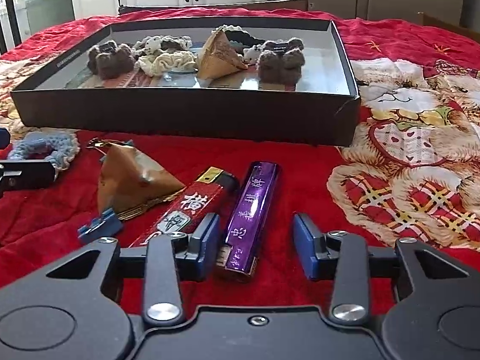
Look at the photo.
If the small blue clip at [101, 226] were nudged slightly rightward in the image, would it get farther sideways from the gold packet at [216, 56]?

no

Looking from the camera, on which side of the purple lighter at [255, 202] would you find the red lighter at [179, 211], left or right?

left

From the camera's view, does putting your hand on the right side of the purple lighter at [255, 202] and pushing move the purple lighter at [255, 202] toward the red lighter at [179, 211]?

yes

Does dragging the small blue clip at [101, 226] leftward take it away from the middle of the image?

yes

